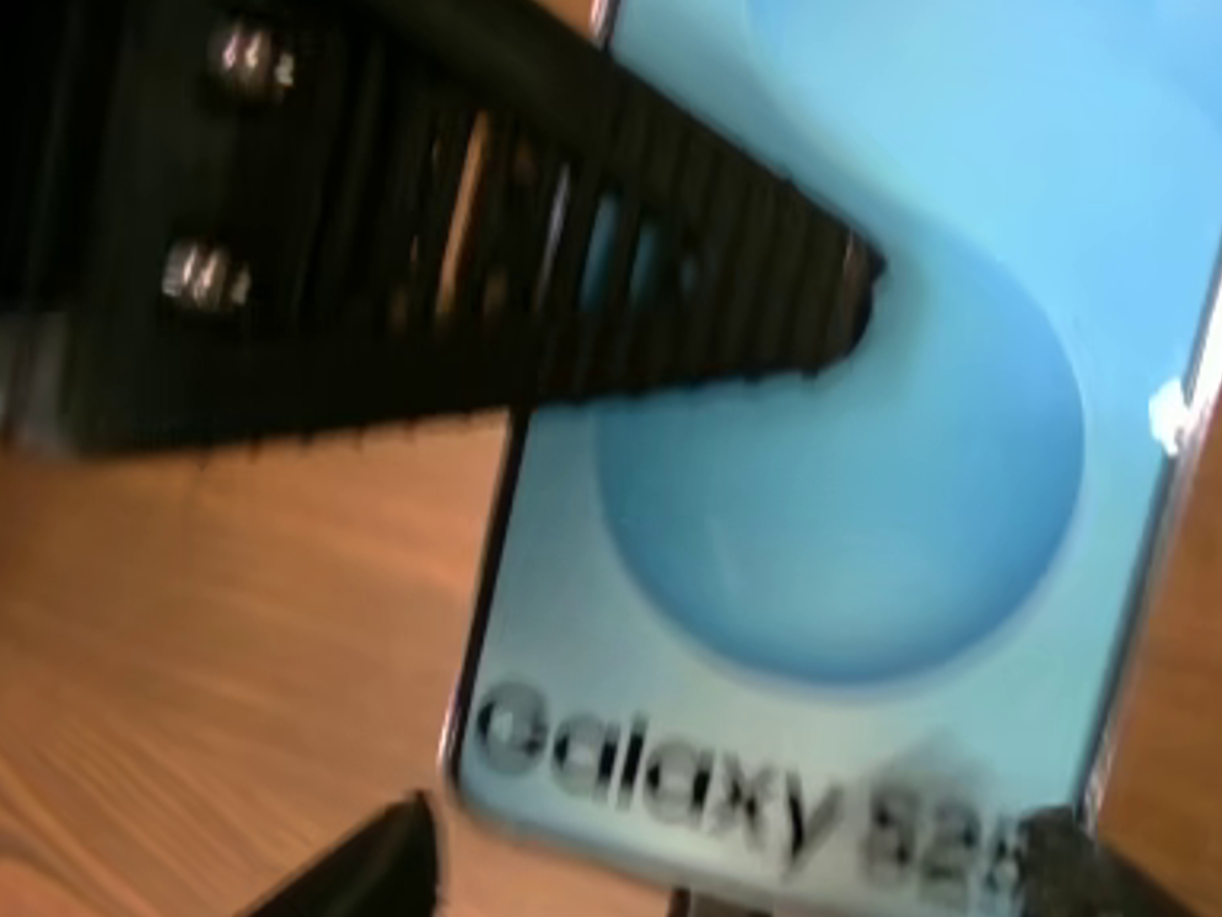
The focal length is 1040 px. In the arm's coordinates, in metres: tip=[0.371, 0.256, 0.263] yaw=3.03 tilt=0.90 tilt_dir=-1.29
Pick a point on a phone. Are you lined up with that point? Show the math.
Phone: at (816, 577)
Going straight down, the gripper lands at: (793, 858)
Offset right in the picture ≈ 0.006 m
Offset up in the picture ≈ 0.028 m
Picture right, in the arm's axes = (cos(yaw), sin(yaw)) = (cos(3.03), sin(3.03)) = (-0.994, 0.111)
Picture up, in the arm's axes = (-sin(yaw), cos(yaw)) = (-0.111, -0.994)
Move = offset right · picture right + offset up · picture up = 0.006 · (-0.994, 0.111) + 0.028 · (-0.111, -0.994) = (-0.009, -0.027) m
Goal = tip + move = (0.371, 0.256) + (-0.009, -0.027) = (0.362, 0.229) m
Length of the move = √((-0.009)² + (-0.027)²) = 0.028 m
Lined up (within 0.02 m)? 0.028 ≥ 0.02, so no
